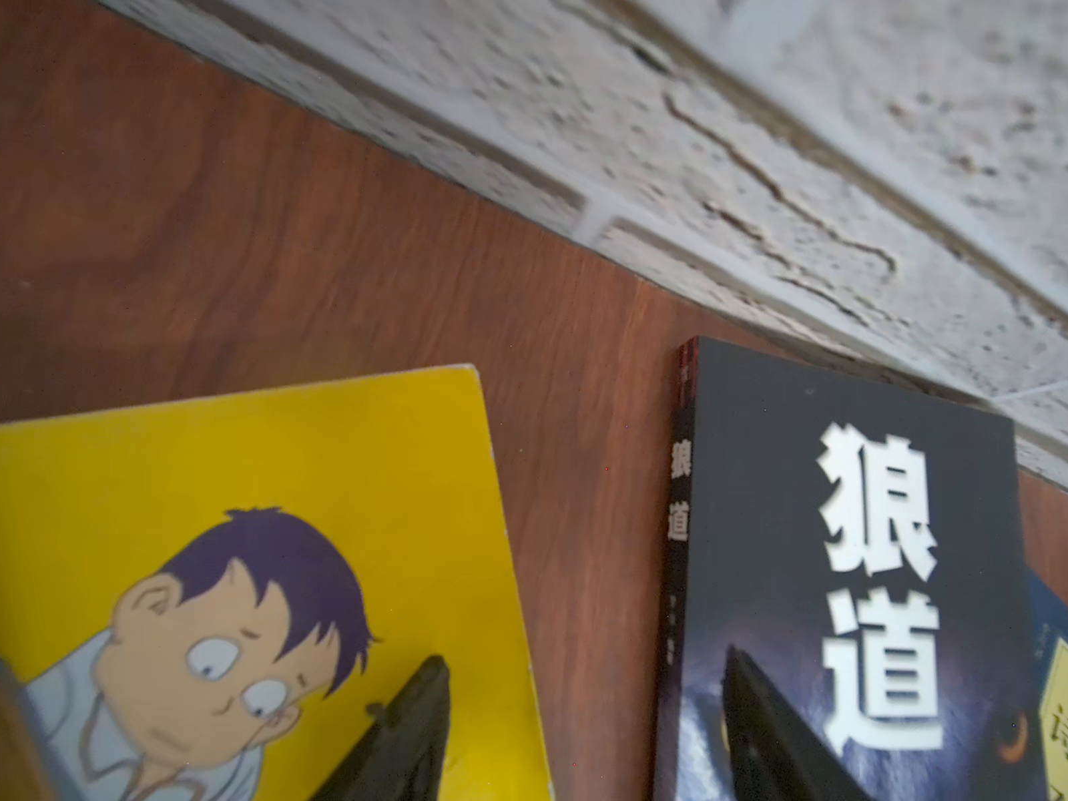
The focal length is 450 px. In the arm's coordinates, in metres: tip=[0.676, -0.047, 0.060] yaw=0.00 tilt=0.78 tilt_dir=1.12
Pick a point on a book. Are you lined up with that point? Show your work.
Book: at (842, 563)
Going straight down, the gripper lands at: (547, 629)
Error right in the image: about 0.102 m
Error up in the image: about 0.013 m
Image right, in the arm's axes = (cos(yaw), sin(yaw)) = (cos(0.00), sin(0.00)) = (1.000, 0.000)
Image up, in the arm's axes = (-sin(yaw), cos(yaw)) = (0.000, 1.000)
Move = error right * image right + error up * image up = 0.102 * (1.000, 0.000) + 0.013 * (0.000, 1.000) = (0.102, 0.013) m
Goal = tip + move = (0.676, -0.047) + (0.102, 0.013) = (0.778, -0.034) m
Distance to move = sqrt(0.102^2 + 0.013^2) = 0.103 m
Lined up (within 0.02 m)? 0.103 >= 0.02, so no
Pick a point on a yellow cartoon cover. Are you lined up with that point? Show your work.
Yellow cartoon cover: at (223, 563)
Going straight down, the gripper lands at: (547, 629)
Error right in the image: about -0.069 m
Error up in the image: about 0.021 m
Image right, in the arm's axes = (cos(yaw), sin(yaw)) = (cos(0.00), sin(0.00)) = (1.000, 0.000)
Image up, in the arm's axes = (-sin(yaw), cos(yaw)) = (0.000, 1.000)
Move = error right * image right + error up * image up = -0.069 * (1.000, 0.000) + 0.021 * (0.000, 1.000) = (-0.069, 0.021) m
Goal = tip + move = (0.676, -0.047) + (-0.069, 0.021) = (0.607, -0.026) m
Distance to move = sqrt((-0.069)^2 + 0.021^2) = 0.072 m
Lined up (within 0.02 m)? 0.072 >= 0.02, so no
